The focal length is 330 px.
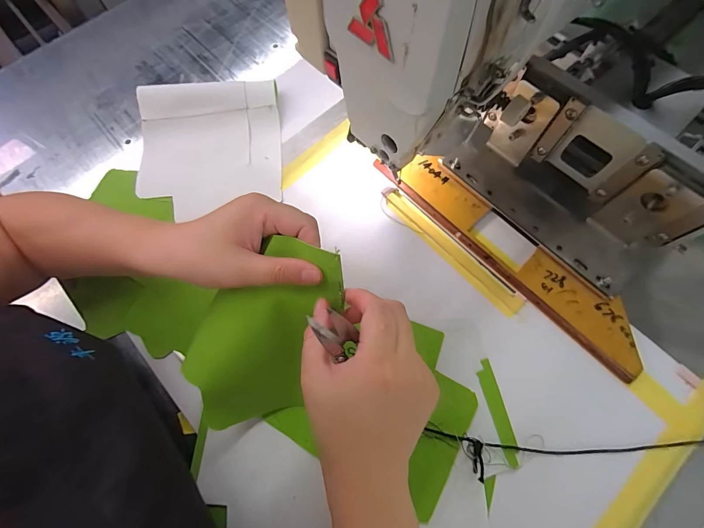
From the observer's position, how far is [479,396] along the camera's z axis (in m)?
0.306

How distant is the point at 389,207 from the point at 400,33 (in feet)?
0.692

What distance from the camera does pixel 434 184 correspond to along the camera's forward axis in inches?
15.14

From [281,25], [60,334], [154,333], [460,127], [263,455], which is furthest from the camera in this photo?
[281,25]

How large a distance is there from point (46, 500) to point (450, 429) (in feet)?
0.922

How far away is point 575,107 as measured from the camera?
11.53 inches

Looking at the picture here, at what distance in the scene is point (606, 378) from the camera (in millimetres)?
310

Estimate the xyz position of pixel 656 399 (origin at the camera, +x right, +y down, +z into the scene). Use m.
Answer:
(0.277, 0.123, 0.302)

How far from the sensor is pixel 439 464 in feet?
0.939

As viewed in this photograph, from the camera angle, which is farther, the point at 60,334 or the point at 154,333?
the point at 154,333

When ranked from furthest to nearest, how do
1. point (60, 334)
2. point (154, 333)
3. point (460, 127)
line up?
point (460, 127), point (154, 333), point (60, 334)

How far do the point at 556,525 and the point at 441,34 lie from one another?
1.212 ft

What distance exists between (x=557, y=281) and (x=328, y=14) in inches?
12.35

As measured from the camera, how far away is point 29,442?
0.624 ft

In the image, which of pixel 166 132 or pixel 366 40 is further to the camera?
pixel 166 132

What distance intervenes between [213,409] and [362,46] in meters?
0.294

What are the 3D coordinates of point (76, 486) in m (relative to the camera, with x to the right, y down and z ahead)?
(-0.163, 0.132, 0.197)

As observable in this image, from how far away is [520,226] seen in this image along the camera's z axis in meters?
0.357

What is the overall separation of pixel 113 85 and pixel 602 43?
0.593 meters

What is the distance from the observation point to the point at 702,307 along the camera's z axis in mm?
333

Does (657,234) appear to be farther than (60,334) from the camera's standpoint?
Yes

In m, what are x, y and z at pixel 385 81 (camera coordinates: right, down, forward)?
(0.022, -0.122, 0.221)

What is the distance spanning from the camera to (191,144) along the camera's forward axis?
1.377ft
